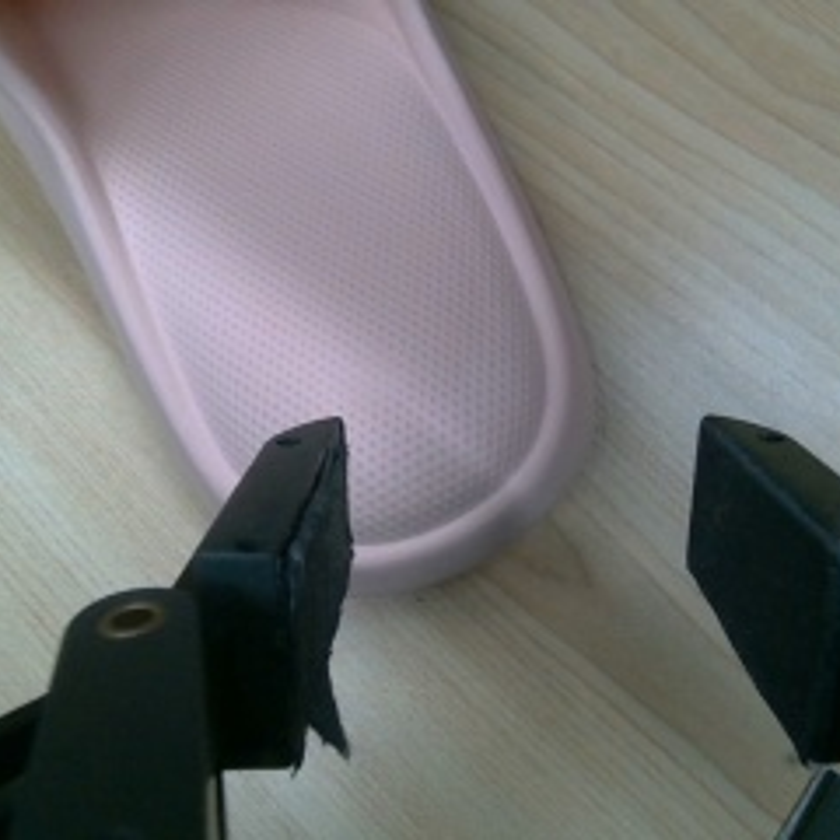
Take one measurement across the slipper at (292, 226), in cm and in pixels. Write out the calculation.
Actual span: about 8.3 cm
Endpoints: (120, 328), (476, 119)
Span in the image = sqrt((476 - 120)^2 + (328 - 119)^2) = 413 px
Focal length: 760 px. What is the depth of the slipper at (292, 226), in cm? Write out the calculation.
Depth = focal length * actual span / span in the image = 760 * 8.3 / 413 = 15.3 cm
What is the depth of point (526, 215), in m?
0.161
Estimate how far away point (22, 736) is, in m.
0.066
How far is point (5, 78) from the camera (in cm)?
15.0
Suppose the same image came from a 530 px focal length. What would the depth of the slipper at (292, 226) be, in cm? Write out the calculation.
Depth = focal length * actual span / span in the image = 530 * 8.3 / 413 = 10.7 cm
